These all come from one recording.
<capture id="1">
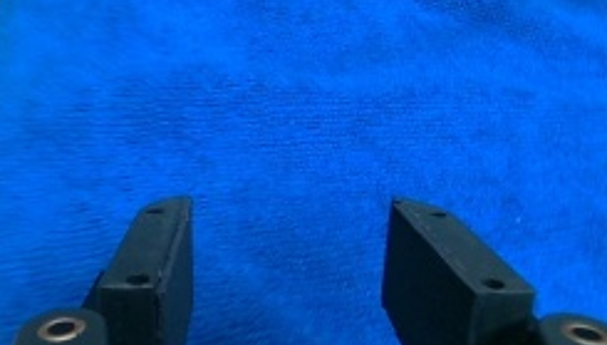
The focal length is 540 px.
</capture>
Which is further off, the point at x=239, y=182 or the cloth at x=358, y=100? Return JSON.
{"answer": "cloth at x=358, y=100"}
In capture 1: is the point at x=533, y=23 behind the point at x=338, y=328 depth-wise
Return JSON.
{"answer": true}
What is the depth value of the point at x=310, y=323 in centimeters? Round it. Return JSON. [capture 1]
{"answer_cm": 13}
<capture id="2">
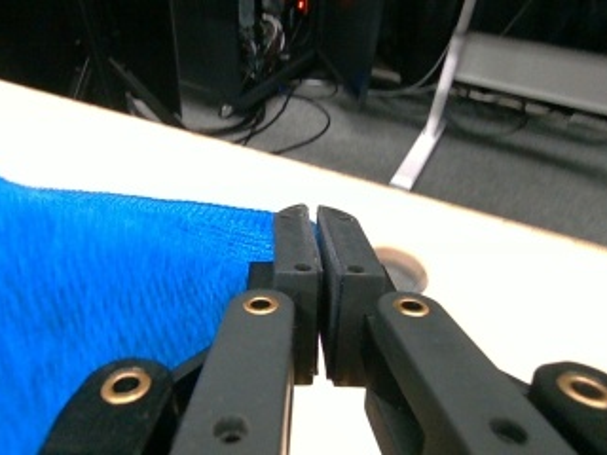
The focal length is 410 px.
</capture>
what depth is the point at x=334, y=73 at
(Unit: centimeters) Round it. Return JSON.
{"answer_cm": 166}
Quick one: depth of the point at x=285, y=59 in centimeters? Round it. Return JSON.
{"answer_cm": 174}
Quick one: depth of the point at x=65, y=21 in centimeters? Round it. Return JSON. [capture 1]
{"answer_cm": 18}
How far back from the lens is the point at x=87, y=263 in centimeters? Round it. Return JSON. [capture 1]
{"answer_cm": 13}
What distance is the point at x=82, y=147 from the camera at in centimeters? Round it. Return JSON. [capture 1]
{"answer_cm": 15}
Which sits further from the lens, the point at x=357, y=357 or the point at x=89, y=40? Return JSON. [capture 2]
{"answer": "point at x=89, y=40"}
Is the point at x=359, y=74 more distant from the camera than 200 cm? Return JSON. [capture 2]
{"answer": false}
